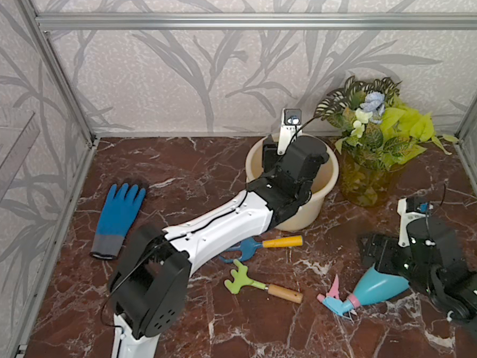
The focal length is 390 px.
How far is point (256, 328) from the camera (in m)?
0.862
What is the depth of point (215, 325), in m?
0.861
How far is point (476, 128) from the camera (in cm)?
121.3
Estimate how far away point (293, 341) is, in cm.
84.2
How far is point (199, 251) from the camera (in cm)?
52.3
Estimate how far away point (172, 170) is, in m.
1.151
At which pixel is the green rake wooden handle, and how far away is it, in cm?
(241, 278), 92.9 cm
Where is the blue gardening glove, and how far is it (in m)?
(119, 209), 1.045 m
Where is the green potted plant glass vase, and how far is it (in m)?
(379, 133), 0.938 m
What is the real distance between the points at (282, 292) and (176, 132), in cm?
63.6
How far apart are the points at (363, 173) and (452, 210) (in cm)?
26.2
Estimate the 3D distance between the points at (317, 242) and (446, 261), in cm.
44.5
